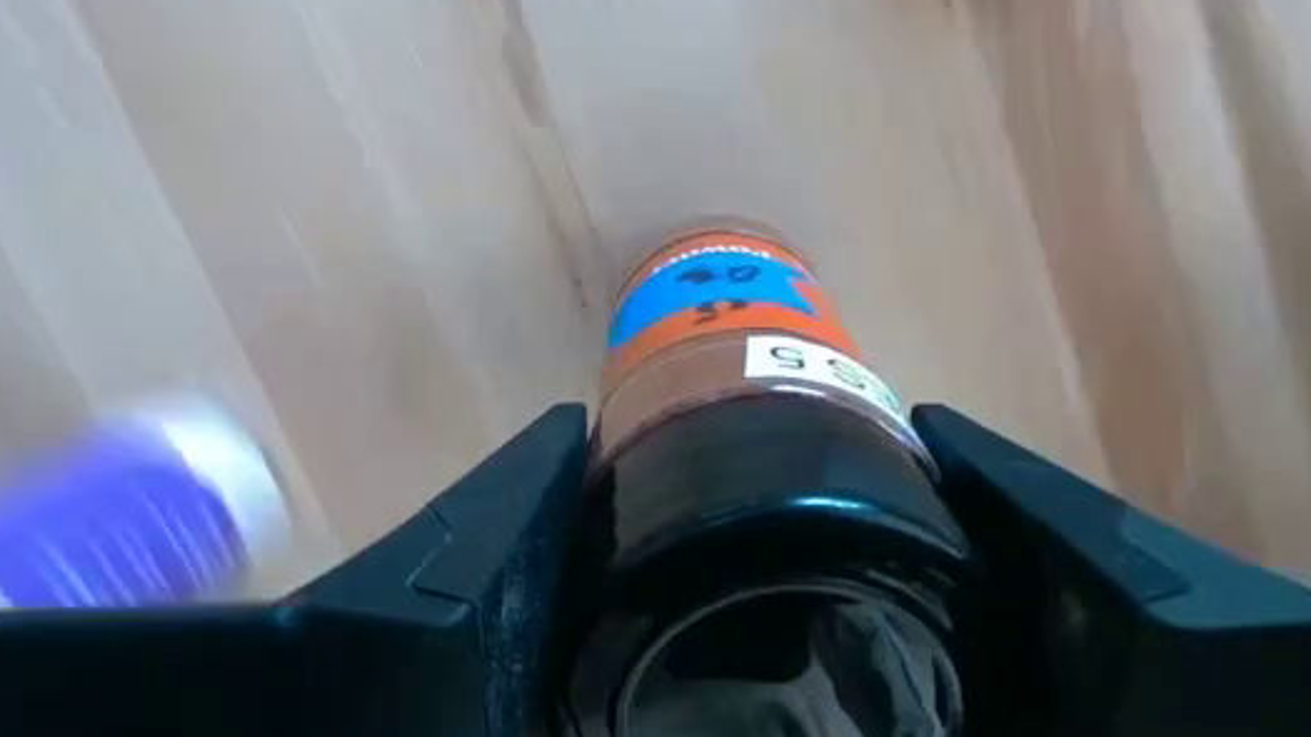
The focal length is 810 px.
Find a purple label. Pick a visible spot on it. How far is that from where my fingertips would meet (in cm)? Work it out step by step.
Where the fingertips would meet: pixel (755, 440), depth ≈ 10.9 cm
Purple label: pixel (103, 535), depth ≈ 15.0 cm
Forward = object depth - fingertip depth = 15.0 - 10.9 = 4.1 cm
Right of the fingertips ≈ -11.8 cm
Down from the fingertips ≈ 2.5 cm
Distance = sqrt(forward^2 + right^2 + down^2) = sqrt(4.1^2 + (-11.8)^2 + 2.5^2) = 12.7 cm
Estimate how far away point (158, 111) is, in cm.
17.9
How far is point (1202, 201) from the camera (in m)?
0.170
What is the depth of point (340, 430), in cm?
19.2
